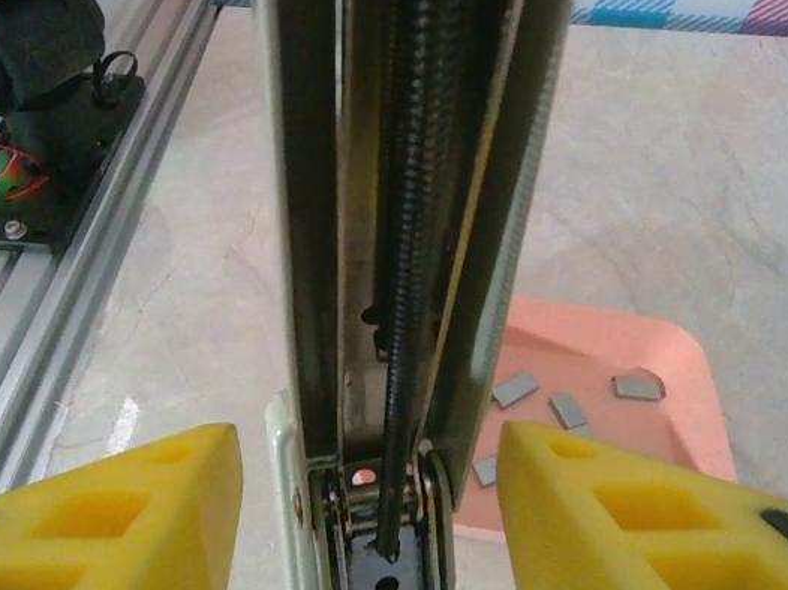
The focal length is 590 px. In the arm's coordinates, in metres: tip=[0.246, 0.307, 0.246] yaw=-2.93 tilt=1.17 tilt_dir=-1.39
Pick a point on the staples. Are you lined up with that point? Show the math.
Staples: pixel (516, 390)
Going straight down, the gripper lands at: (368, 456)
Gap right in the image ≈ 0.108 m
Gap up in the image ≈ 0.124 m
Image right, in the arm's axes = (cos(yaw), sin(yaw)) = (cos(-2.93), sin(-2.93)) = (-0.978, -0.210)
Image up, in the arm's axes = (-sin(yaw), cos(yaw)) = (0.210, -0.978)
Move = gap right × image right + gap up × image up = 0.108 × (-0.978, -0.210) + 0.124 × (0.210, -0.978) = (-0.080, -0.144) m
New position = tip + move = (0.246, 0.307) + (-0.080, -0.144) = (0.166, 0.163) m
Length of the move = √((-0.080)² + (-0.144)²) = 0.165 m
Lined up (within 0.02 m)? 0.165 ≥ 0.02, so no
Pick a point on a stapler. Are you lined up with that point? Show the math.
Stapler: pixel (396, 172)
Going straight down, the gripper lands at: (368, 456)
Gap right in the image ≈ 0.000 m
Gap up in the image ≈ 0.013 m
Image right, in the arm's axes = (cos(yaw), sin(yaw)) = (cos(-2.93), sin(-2.93)) = (-0.978, -0.210)
Image up, in the arm's axes = (-sin(yaw), cos(yaw)) = (0.210, -0.978)
Move = gap right × image right + gap up × image up = 0.000 × (-0.978, -0.210) + 0.013 × (0.210, -0.978) = (0.003, -0.013) m
New position = tip + move = (0.246, 0.307) + (0.003, -0.013) = (0.249, 0.294) m
Length of the move = √(0.003² + (-0.013)²) = 0.013 m
Lined up (within 0.02 m)? 0.013 < 0.02, so yes
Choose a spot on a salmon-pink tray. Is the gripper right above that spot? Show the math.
Salmon-pink tray: pixel (673, 360)
Going straight down, the gripper lands at: (368, 456)
Gap right in the image ≈ 0.197 m
Gap up in the image ≈ 0.134 m
Image right, in the arm's axes = (cos(yaw), sin(yaw)) = (cos(-2.93), sin(-2.93)) = (-0.978, -0.210)
Image up, in the arm's axes = (-sin(yaw), cos(yaw)) = (0.210, -0.978)
Move = gap right × image right + gap up × image up = 0.197 × (-0.978, -0.210) + 0.134 × (0.210, -0.978) = (-0.165, -0.172) m
New position = tip + move = (0.246, 0.307) + (-0.165, -0.172) = (0.081, 0.135) m
Length of the move = √((-0.165)² + (-0.172)²) = 0.238 m
Lined up (within 0.02 m)? 0.238 ≥ 0.02, so no
